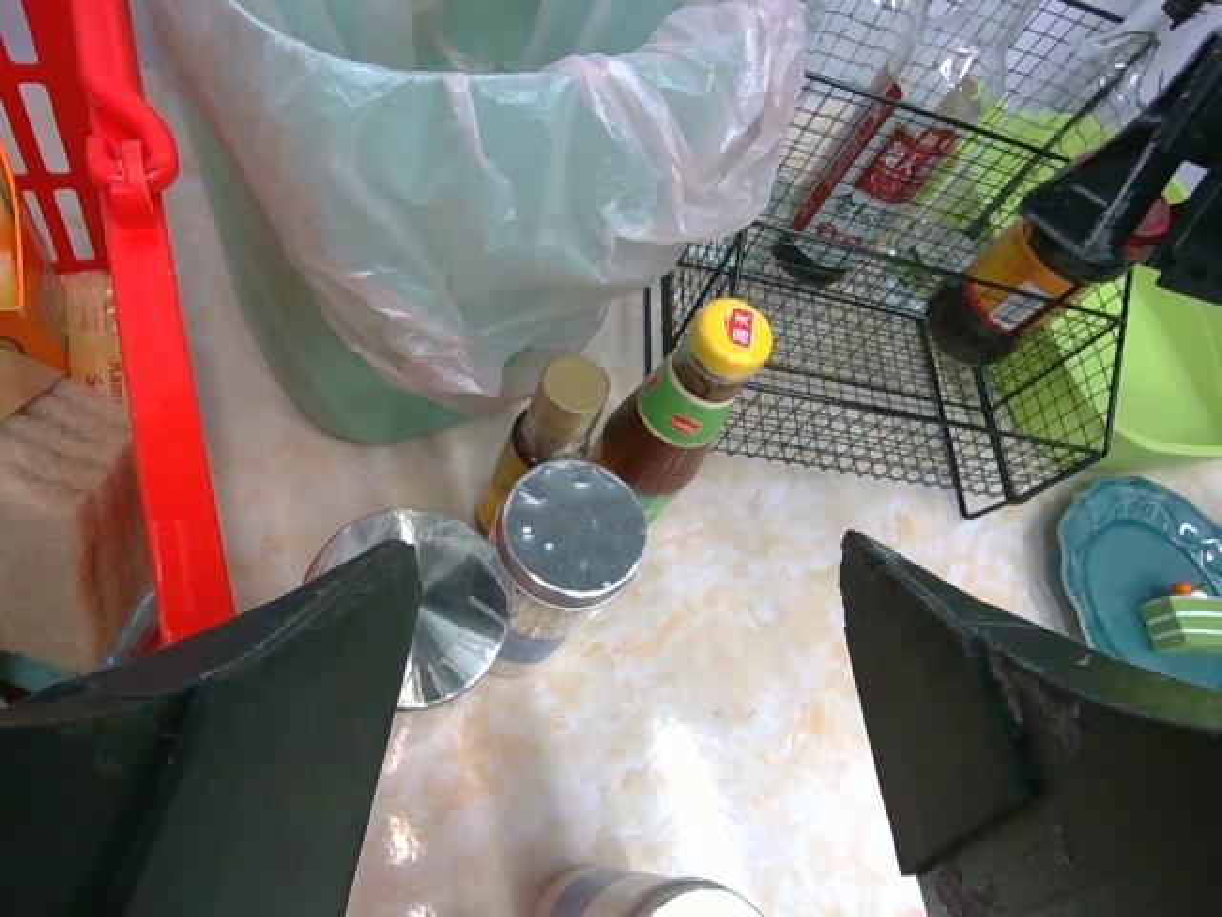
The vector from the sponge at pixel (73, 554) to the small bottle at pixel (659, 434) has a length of 22 cm.
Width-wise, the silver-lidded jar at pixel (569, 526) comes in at 5 cm.
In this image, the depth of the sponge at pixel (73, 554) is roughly 23 cm.
